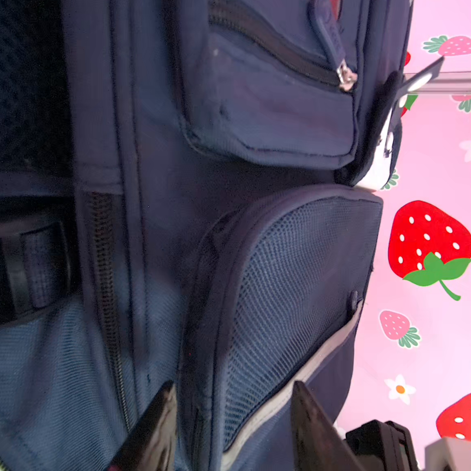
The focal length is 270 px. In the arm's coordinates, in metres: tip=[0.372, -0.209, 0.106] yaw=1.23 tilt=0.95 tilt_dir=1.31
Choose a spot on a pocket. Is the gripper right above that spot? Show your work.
Pocket: at (269, 111)
Spot straight below the gripper: (159, 348)
Gap right in the image ≈ 0.040 m
Gap up in the image ≈ 0.084 m
Image right, in the arm's axes = (cos(yaw), sin(yaw)) = (cos(1.23), sin(1.23)) = (0.334, 0.942)
Image up, in the arm's axes = (-sin(yaw), cos(yaw)) = (-0.942, 0.334)
Move = gap right * image right + gap up * image up = 0.040 * (0.334, 0.942) + 0.084 * (-0.942, 0.334) = (-0.066, 0.066) m
Target = tip + move = (0.372, -0.209) + (-0.066, 0.066) = (0.306, -0.143) m
Length of the move = sqrt((-0.066)^2 + 0.066^2) = 0.093 m
Lined up (within 0.02 m)? 0.093 >= 0.02, so no
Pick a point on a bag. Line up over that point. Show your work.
Bag: at (152, 254)
Spot straight below the gripper: (159, 348)
Gap right in the image ≈ 0.002 m
Gap up in the image ≈ 0.040 m
Image right, in the arm's axes = (cos(yaw), sin(yaw)) = (cos(1.23), sin(1.23)) = (0.334, 0.942)
Image up, in the arm's axes = (-sin(yaw), cos(yaw)) = (-0.942, 0.334)
Move = gap right * image right + gap up * image up = 0.002 * (0.334, 0.942) + 0.040 * (-0.942, 0.334) = (-0.037, 0.015) m
Target = tip + move = (0.372, -0.209) + (-0.037, 0.015) = (0.335, -0.194) m
Length of the move = sqrt((-0.037)^2 + 0.015^2) = 0.040 m
Lined up already (within 0.02 m)? 0.040 >= 0.02, so no
